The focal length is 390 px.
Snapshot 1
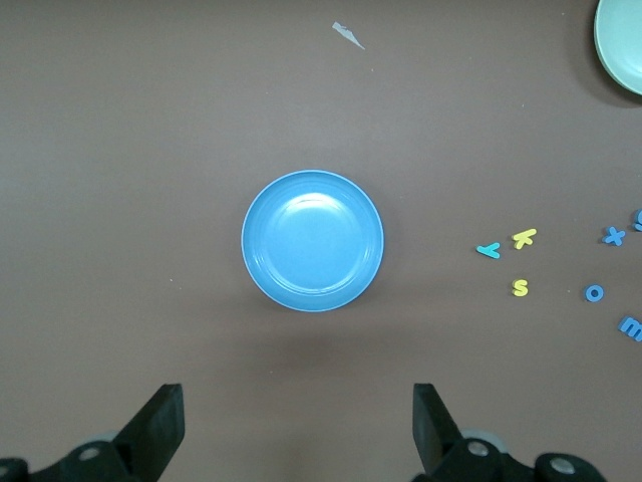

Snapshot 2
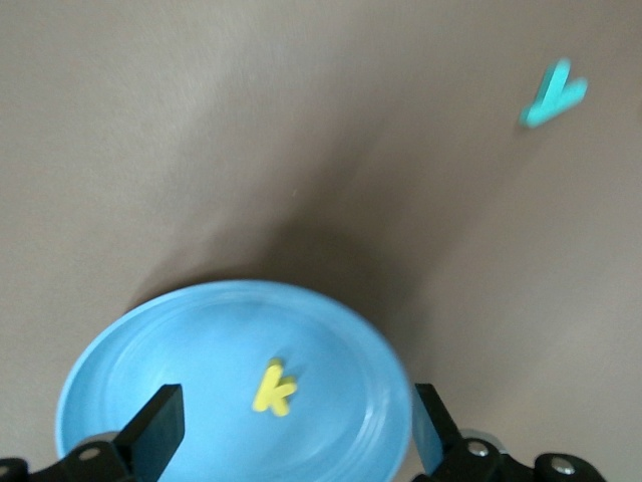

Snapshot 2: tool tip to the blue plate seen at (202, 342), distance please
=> about 8.2 cm
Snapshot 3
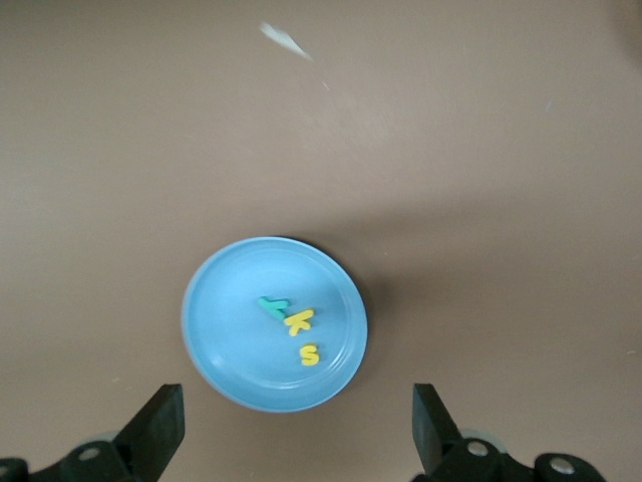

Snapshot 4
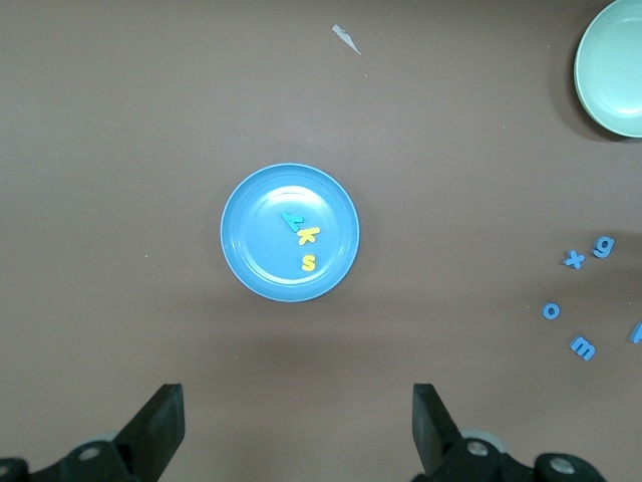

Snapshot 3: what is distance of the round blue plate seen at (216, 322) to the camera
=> about 42.7 cm
